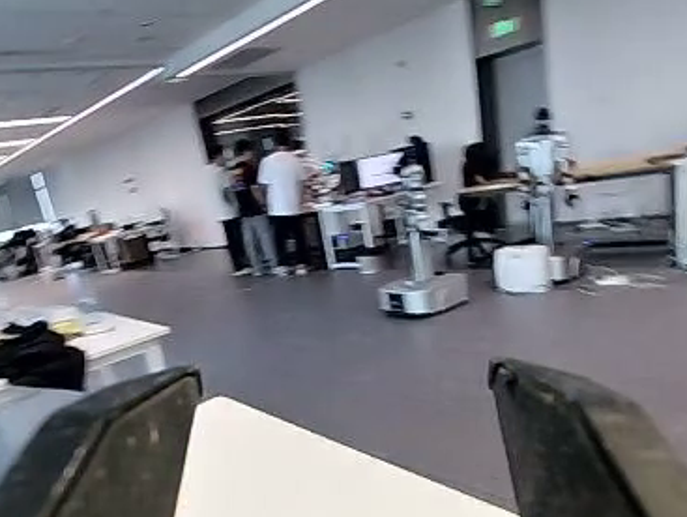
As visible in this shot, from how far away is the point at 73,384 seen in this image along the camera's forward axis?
135.9 cm

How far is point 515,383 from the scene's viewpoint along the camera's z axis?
89 mm

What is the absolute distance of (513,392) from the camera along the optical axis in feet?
0.293

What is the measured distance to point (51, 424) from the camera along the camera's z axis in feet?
0.236

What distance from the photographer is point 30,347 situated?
1.339 metres

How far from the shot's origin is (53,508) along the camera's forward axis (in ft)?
0.196

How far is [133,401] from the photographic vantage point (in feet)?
0.259

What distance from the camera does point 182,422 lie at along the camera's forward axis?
91 mm
